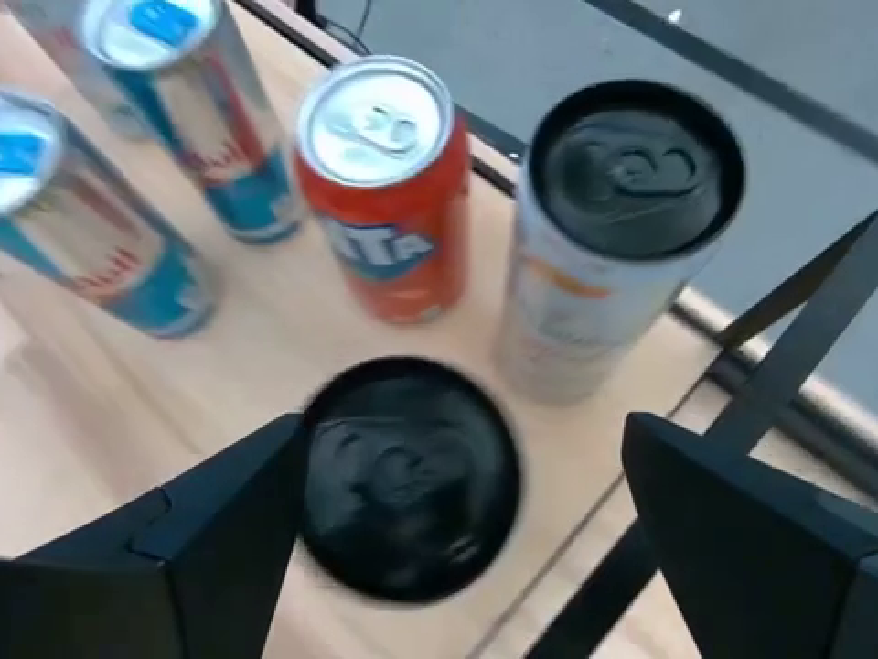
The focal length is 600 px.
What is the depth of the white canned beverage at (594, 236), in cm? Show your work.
Physical size ≈ 5.0 cm
Opposite edges: (516, 192), (681, 286)
Size in pixels = sqrt((681 - 516)^2 + (286 - 192)^2) = 190 px
Distance = focal length * physical size / size in pixels = 600 * 5.0 / 190 = 15.8 cm
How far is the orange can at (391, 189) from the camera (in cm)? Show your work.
Physical size ≈ 5.9 cm
Opposite edges: (302, 189), (467, 189)
Size in pixels = 467 - 302 = 165 px
Distance = focal length * physical size / size in pixels = 600 * 5.9 / 165 = 21.5 cm
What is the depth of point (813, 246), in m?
1.222
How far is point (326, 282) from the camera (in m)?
0.322
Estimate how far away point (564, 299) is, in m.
0.173
